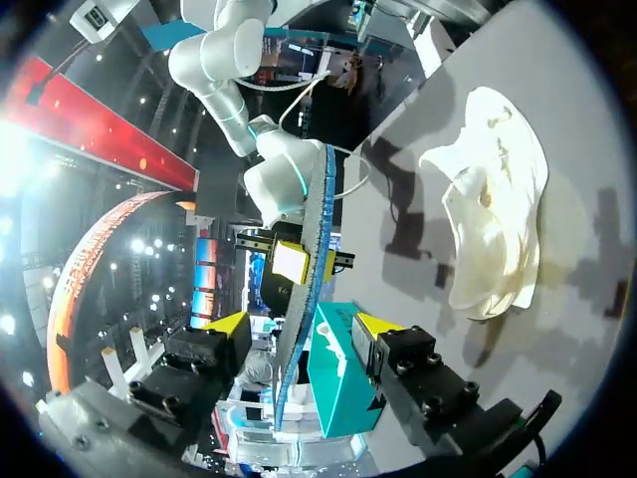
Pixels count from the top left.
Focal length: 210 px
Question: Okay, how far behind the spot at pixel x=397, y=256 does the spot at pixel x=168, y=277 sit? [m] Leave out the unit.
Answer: 4.54

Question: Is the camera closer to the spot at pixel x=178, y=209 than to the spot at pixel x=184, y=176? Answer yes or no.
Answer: No

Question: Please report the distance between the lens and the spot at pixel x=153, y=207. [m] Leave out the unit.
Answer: 4.22

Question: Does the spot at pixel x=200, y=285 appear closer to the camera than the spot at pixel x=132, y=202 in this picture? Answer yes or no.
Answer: No

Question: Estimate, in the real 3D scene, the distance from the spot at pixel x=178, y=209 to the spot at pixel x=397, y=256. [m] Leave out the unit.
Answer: 6.17

